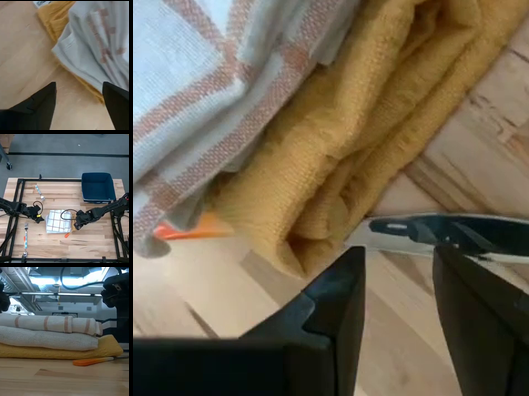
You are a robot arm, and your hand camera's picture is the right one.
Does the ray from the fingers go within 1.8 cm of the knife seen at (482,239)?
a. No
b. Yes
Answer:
a.
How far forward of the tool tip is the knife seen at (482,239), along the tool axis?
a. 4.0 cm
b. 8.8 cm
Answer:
a.
